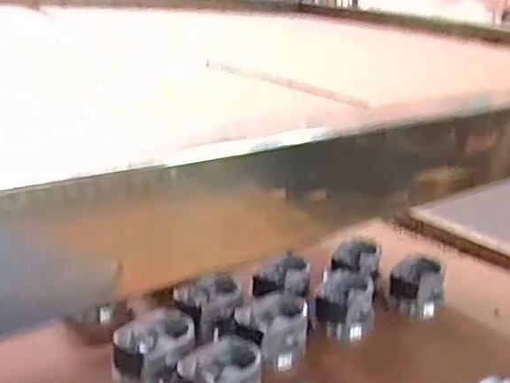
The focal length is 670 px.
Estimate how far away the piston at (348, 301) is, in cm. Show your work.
Opposite edges: (344, 269), (344, 341)
True size ≈ 8.3 cm
Size in the image = 341 - 269 = 72 px
Distance from the camera = focal length × true size / size in the image = 670 × 8.3 / 72 = 77.2 cm
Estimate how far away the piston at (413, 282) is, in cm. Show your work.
Opposite edges: (417, 254), (417, 317)
True size ≈ 7.9 cm
Size in the image = 317 - 254 = 63 px
Distance from the camera = focal length × true size / size in the image = 670 × 7.9 / 63 = 84.0 cm
